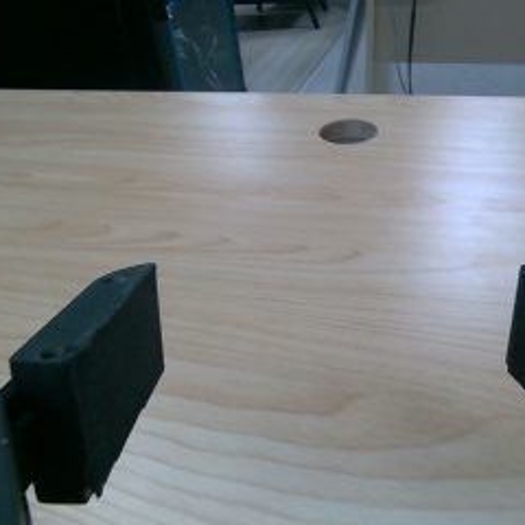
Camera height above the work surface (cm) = 17.7
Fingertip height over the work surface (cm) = 10.0
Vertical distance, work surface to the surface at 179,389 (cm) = 0.0
